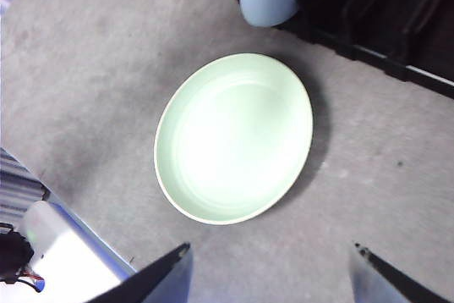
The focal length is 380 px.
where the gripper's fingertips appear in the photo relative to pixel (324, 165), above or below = below
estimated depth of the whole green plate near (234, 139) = 0.448 m
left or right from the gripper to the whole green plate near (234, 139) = left
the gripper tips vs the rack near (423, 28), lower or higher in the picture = lower
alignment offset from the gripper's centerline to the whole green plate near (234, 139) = 0.049 m left; 0.046 m down
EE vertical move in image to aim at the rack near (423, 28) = up
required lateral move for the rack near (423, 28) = right
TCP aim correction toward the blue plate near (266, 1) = 0.010 m left; 0.100 m up
